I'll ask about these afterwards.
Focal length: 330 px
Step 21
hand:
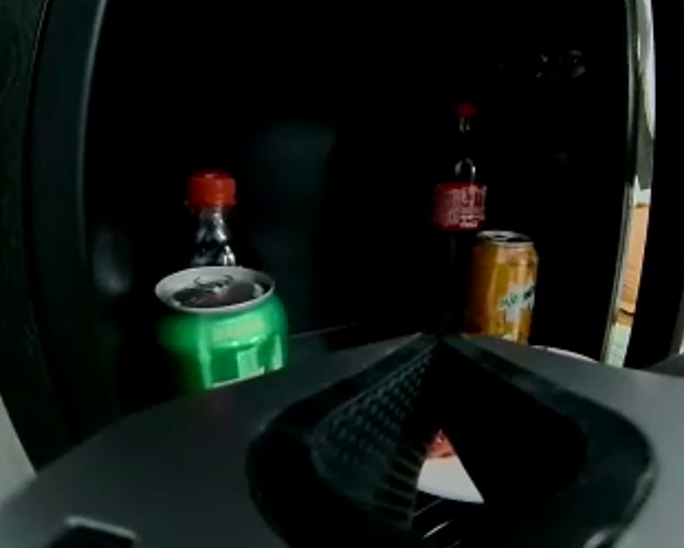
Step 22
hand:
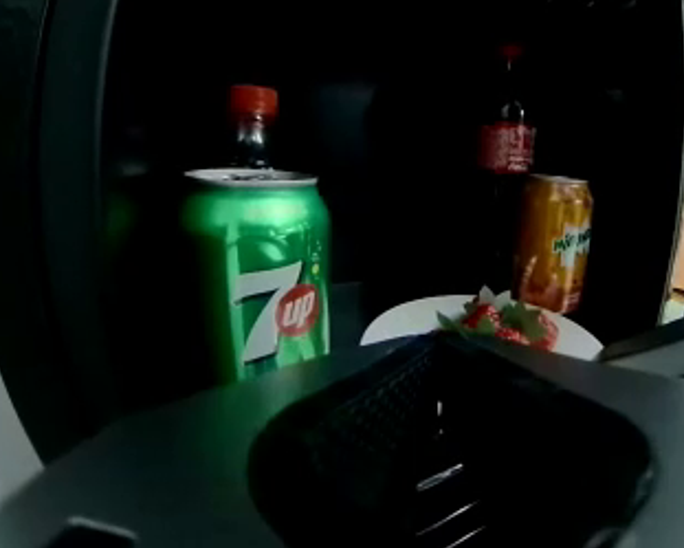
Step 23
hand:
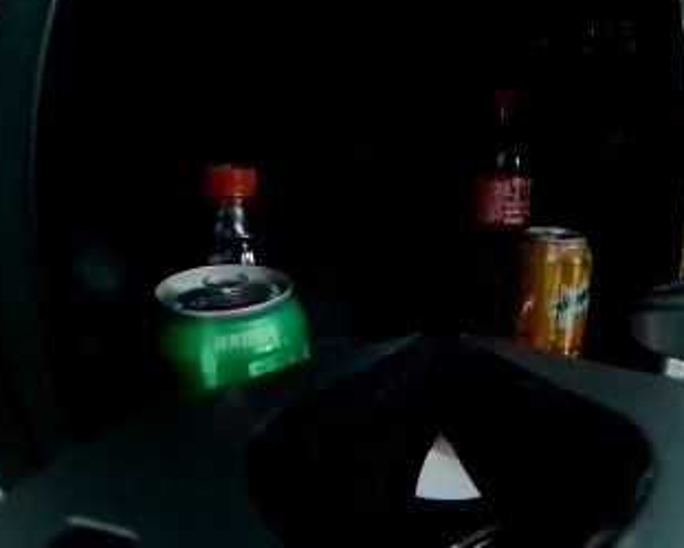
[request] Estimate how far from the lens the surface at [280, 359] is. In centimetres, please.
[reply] Roughly 12.7 cm
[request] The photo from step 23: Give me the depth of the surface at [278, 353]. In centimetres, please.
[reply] Roughly 12.6 cm
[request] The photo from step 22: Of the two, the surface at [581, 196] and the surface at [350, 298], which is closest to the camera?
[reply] The surface at [581, 196]
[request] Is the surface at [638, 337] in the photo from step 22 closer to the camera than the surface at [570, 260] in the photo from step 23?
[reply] Yep
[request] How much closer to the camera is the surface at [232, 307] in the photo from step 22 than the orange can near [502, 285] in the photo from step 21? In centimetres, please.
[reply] 13.8 cm
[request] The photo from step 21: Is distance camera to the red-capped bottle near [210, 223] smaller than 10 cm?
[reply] Nope
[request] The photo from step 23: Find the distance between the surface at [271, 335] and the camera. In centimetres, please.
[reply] Roughly 12.5 cm
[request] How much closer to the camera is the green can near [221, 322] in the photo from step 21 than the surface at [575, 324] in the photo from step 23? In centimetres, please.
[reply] 7.9 cm
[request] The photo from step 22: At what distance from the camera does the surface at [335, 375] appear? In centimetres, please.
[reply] Roughly 9.2 cm
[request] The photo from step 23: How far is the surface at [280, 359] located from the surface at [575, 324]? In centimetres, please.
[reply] Roughly 21.3 cm
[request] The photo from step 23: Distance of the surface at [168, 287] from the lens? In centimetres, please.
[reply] Roughly 13.4 cm
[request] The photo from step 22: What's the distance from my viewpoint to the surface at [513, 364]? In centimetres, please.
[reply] Roughly 8.5 cm
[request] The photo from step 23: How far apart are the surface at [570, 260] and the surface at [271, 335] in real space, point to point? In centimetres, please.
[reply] Roughly 20.3 cm
